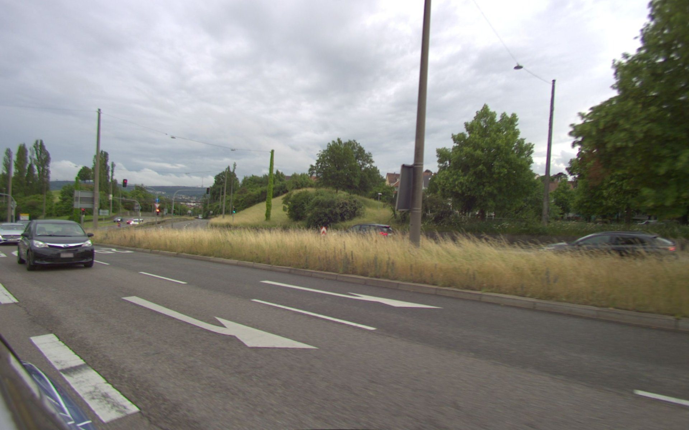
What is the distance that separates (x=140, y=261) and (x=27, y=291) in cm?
654

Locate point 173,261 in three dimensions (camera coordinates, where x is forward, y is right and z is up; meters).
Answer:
(13.89, -6.41, -1.80)

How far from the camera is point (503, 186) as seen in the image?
2945 centimetres

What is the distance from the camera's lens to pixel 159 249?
18045 millimetres

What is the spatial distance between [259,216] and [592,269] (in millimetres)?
51658

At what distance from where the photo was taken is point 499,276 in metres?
7.97

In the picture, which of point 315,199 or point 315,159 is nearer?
point 315,199

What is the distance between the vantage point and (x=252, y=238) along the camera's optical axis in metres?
14.9

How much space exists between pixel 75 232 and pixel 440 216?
91.2 feet

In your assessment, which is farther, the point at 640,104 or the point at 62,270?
the point at 62,270

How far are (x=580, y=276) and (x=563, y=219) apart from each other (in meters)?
23.1

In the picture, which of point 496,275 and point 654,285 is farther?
point 496,275

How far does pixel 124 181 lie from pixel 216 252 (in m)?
37.1

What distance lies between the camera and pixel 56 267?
37.8ft

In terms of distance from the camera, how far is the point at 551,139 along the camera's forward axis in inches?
1107

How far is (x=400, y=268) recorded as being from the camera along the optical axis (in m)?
9.48

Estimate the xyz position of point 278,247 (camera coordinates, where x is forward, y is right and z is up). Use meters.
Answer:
(13.42, -2.28, -1.21)

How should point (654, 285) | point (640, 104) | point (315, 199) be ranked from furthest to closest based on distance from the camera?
point (315, 199) > point (640, 104) > point (654, 285)

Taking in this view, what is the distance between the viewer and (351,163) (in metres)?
61.2

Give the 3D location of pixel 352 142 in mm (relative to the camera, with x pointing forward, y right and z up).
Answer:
(66876, 2412, 12881)

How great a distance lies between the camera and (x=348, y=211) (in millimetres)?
42324

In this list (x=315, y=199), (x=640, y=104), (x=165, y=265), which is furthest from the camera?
(x=315, y=199)

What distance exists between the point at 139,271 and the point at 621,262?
1282 centimetres
